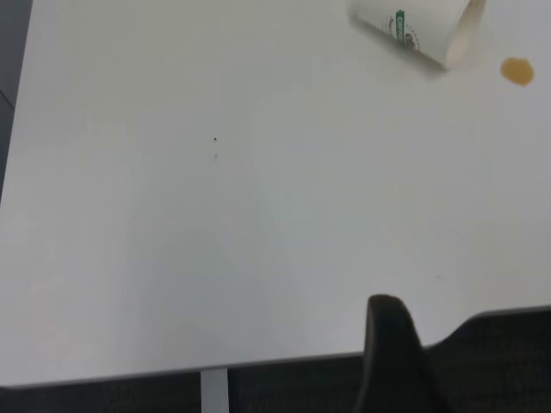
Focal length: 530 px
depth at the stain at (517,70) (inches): 24
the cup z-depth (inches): 22
